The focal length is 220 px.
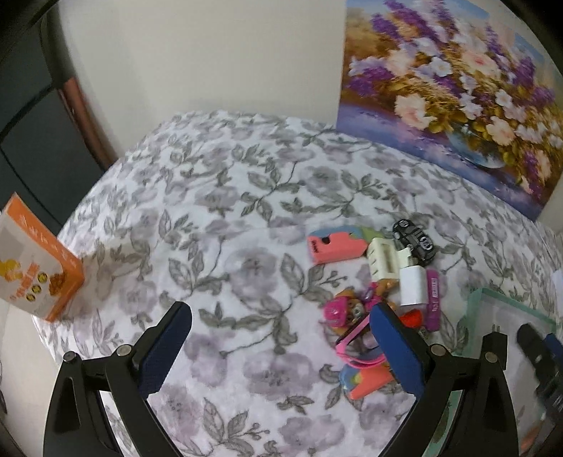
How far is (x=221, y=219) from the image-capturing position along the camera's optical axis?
0.306 metres

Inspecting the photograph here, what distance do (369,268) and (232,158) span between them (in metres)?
0.303

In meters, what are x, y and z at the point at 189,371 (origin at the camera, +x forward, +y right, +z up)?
(0.189, -0.102, -0.157)

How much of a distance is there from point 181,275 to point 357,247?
0.223 m

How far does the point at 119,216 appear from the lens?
1.082 ft

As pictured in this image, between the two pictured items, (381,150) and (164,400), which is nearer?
(164,400)

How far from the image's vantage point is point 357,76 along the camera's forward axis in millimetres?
330

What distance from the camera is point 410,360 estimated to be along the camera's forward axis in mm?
62

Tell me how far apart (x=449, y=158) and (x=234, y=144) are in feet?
1.481

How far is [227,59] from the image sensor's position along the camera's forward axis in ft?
1.366

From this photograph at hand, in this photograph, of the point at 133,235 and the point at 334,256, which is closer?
the point at 334,256

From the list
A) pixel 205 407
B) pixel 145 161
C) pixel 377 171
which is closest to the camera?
pixel 205 407

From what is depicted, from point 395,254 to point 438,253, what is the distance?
9.0 cm

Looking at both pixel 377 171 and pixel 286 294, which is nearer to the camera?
pixel 286 294

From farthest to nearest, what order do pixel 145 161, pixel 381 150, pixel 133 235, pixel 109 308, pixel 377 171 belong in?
pixel 145 161
pixel 381 150
pixel 377 171
pixel 133 235
pixel 109 308

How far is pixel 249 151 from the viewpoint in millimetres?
399

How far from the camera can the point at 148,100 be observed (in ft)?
1.945

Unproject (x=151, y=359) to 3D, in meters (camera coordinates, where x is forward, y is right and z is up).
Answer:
(0.061, -0.049, -0.048)

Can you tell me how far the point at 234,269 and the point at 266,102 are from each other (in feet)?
1.362

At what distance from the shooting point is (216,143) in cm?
42.9

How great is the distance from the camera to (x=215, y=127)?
1.557 feet

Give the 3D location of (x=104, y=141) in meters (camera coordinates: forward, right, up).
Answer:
(0.911, -1.033, 0.537)

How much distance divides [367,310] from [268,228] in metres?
0.156
